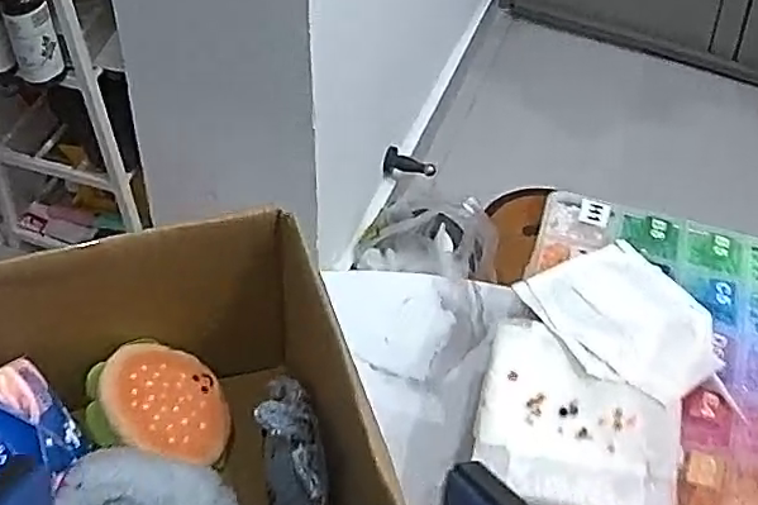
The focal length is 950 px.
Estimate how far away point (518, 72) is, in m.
1.73
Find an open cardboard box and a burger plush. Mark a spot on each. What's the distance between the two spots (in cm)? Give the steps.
Open cardboard box: pixel (93, 287), depth ≈ 36.2 cm
Burger plush: pixel (168, 401), depth ≈ 36.3 cm
Offset in the image plane ≈ 5.3 cm
Depth offset = 36.3 - 36.2 = 0.1 cm
Distance = √(offset in the image plane² + depth offset²) = √(5.3² + 0.1²) = 5.3 cm
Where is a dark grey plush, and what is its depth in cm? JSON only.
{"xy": [295, 465], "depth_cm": 33.3}
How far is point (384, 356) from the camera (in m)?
0.43
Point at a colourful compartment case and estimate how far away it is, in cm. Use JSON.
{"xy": [725, 300], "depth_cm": 36.3}
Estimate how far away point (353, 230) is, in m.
1.36
